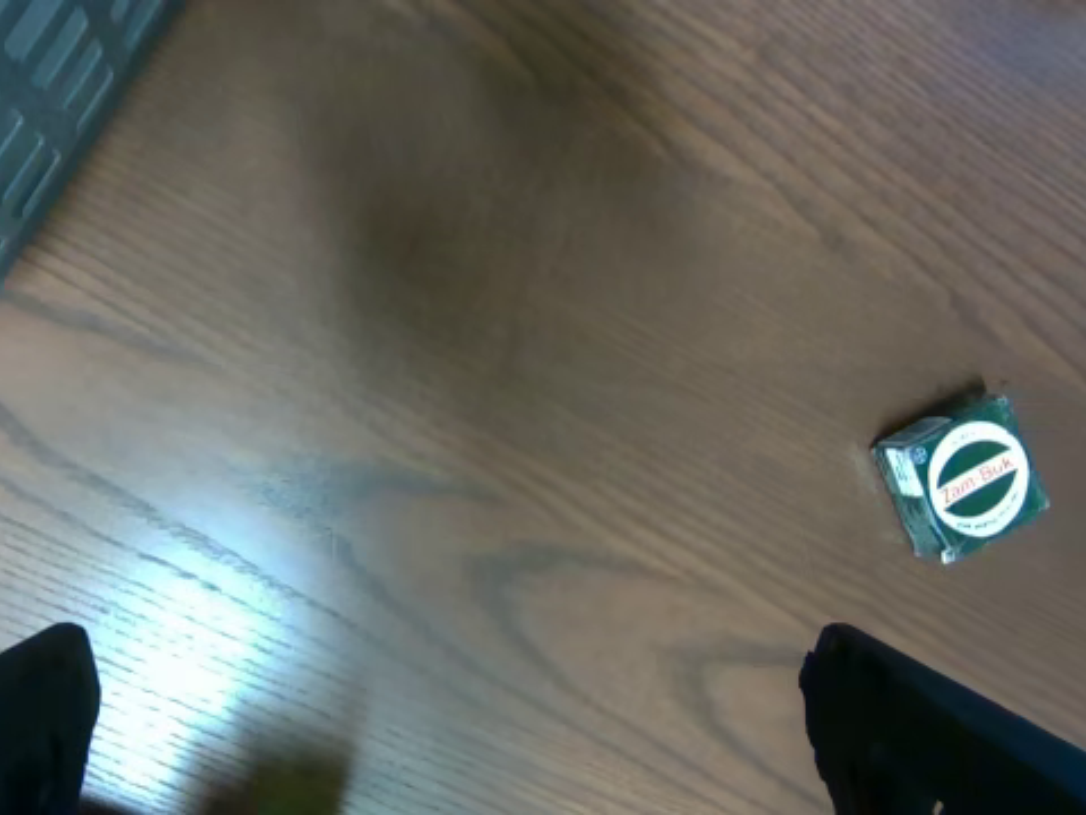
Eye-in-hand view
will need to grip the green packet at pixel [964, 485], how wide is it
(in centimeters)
The green packet at pixel [964, 485]: about 6.8 cm.
